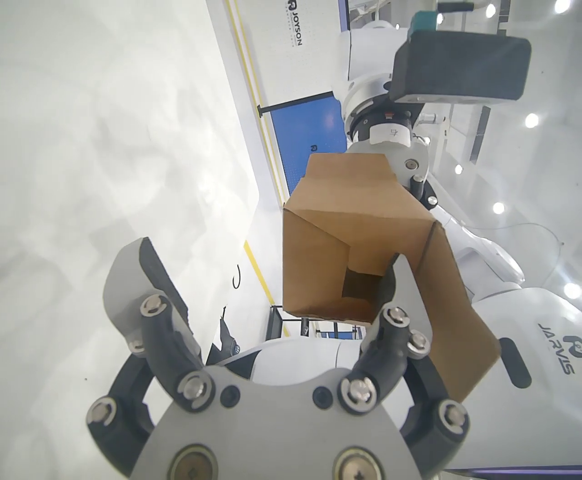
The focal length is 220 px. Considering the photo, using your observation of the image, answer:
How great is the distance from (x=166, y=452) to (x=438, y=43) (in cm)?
19.4

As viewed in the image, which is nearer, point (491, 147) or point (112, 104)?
point (112, 104)

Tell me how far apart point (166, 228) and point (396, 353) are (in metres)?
0.28

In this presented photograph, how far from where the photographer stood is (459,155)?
4349 millimetres

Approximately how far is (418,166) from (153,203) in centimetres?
28.6

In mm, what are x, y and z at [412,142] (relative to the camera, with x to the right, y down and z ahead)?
(122, -92, 192)

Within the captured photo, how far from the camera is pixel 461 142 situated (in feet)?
13.96

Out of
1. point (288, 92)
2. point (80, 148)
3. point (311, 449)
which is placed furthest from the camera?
point (288, 92)

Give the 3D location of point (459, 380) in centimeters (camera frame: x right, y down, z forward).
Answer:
(7.5, 5.6, 8.3)

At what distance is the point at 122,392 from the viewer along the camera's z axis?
0.07 meters

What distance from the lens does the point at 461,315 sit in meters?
0.09

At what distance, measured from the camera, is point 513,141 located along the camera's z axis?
330.3 centimetres

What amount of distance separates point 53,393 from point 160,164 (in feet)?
0.82

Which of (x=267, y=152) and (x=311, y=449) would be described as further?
(x=267, y=152)

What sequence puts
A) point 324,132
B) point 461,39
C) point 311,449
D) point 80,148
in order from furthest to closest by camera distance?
point 324,132, point 80,148, point 461,39, point 311,449

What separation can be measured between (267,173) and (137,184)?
285.7 centimetres

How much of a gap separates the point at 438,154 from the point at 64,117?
6460 mm

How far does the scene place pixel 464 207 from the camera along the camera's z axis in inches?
177.09

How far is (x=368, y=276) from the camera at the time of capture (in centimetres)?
12.8

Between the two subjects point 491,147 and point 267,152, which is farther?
point 491,147

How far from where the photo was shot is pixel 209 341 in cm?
36.2

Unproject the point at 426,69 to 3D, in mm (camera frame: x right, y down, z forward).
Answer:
(79, -92, 107)

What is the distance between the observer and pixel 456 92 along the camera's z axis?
0.355 feet
